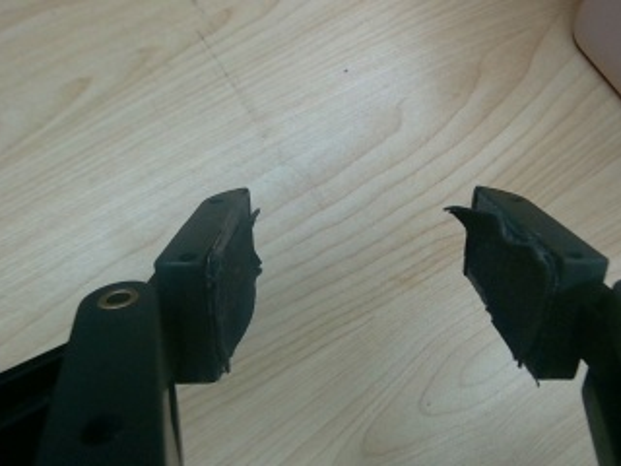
How far away from the viewer does pixel column 491, row 406 sit in inches?

7.0 in

Pixel column 491, row 406 to pixel column 581, row 33, how far in inches?

7.7 in

Compute the depth of pixel column 375, row 41 in camera coordinates. [inches]

9.0 in

How far does the camera sit from pixel column 321, row 84 in inches?

8.7 in

Between pixel column 305, row 28 and pixel column 84, row 30, what's the distance in inches?

4.7 in

Find the distance between pixel column 375, row 41 and pixel column 321, row 84. [inches]

1.6 in

Estimate the camera's range to pixel column 581, row 33. [inches]

8.4 in

What's the z-distance of pixel column 90, row 202 from the camera in inches?

8.1 in

